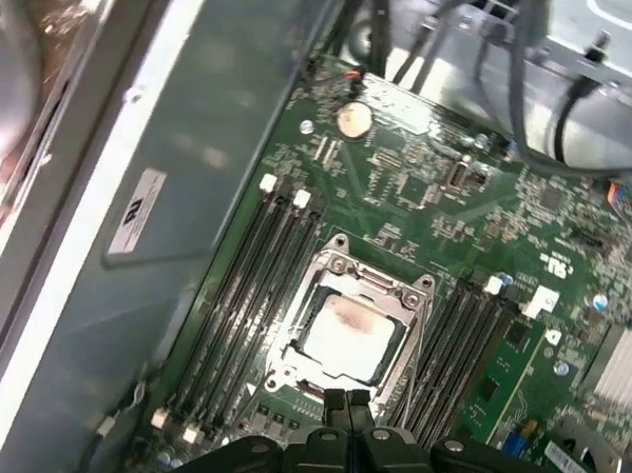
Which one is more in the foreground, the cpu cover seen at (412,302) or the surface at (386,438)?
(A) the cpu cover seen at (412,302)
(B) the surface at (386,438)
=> (B)
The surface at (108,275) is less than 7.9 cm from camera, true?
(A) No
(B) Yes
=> (A)
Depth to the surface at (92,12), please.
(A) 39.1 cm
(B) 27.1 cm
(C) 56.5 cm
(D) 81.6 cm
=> (B)
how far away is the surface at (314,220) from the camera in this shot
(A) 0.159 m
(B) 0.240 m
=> (B)
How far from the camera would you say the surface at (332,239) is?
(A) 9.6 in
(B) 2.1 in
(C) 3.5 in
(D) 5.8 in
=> (A)
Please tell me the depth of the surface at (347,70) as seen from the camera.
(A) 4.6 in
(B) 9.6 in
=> (B)
